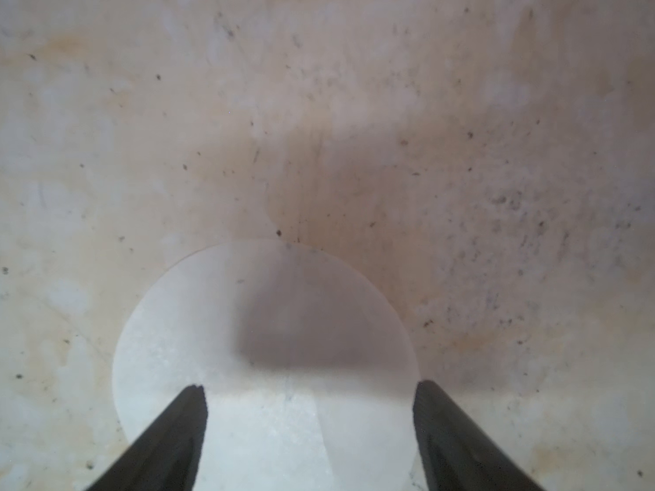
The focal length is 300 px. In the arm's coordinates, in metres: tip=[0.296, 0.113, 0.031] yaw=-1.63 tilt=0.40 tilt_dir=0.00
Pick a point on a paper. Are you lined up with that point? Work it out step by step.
Paper: at (265, 347)
Spot straight below the gripper: (310, 372)
Gap right in the picture: about -0.018 m
Gap up in the picture: about 0.010 m
Picture right, in the arm's axes = (cos(yaw), sin(yaw)) = (cos(-1.63), sin(-1.63)) = (-0.059, -0.998)
Picture up, in the arm's axes = (-sin(yaw), cos(yaw)) = (0.998, -0.059)
Move = gap right * picture right + gap up * picture up = -0.018 * (-0.059, -0.998) + 0.010 * (0.998, -0.059) = (0.011, 0.017) m
New position = tip + move = (0.296, 0.113) + (0.011, 0.017) = (0.307, 0.130) m
Distance to move = sqrt(0.011^2 + 0.017^2) = 0.02025 m
Lined up (within 0.02 m)? 0.02025 >= 0.02, so no
